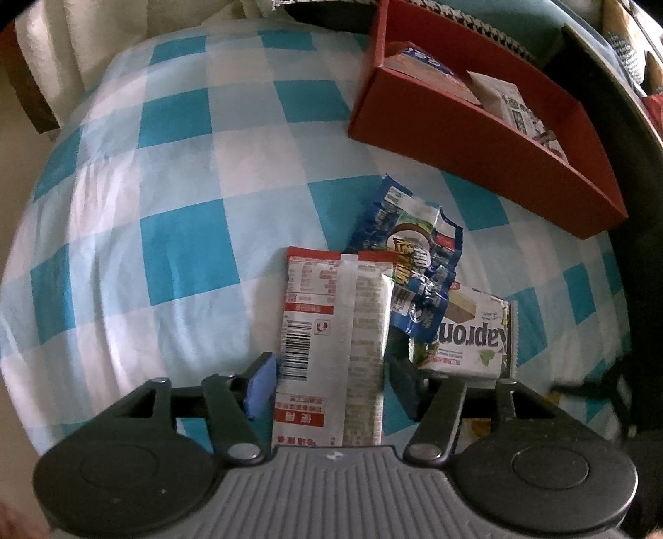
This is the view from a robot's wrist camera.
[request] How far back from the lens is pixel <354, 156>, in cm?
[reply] 21
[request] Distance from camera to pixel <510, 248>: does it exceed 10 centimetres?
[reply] yes
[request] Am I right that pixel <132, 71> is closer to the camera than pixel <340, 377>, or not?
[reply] no
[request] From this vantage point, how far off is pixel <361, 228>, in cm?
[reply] 19
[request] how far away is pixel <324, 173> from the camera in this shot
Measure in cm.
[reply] 20
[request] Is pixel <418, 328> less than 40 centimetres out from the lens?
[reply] yes
